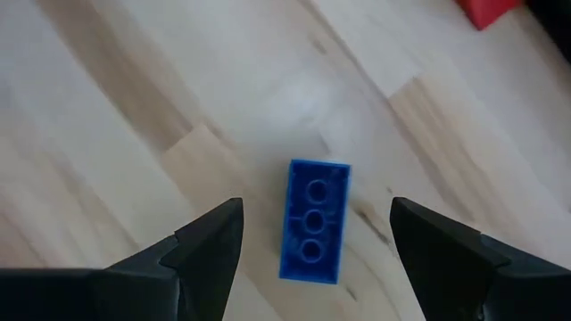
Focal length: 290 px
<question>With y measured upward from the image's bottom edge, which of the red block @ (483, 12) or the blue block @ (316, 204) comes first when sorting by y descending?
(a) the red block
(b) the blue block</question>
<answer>a</answer>
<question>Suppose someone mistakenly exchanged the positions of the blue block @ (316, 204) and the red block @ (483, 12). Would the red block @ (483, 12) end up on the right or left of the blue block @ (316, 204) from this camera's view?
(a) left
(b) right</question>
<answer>a</answer>
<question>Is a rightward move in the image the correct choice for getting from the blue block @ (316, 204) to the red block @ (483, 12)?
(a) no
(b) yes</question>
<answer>b</answer>
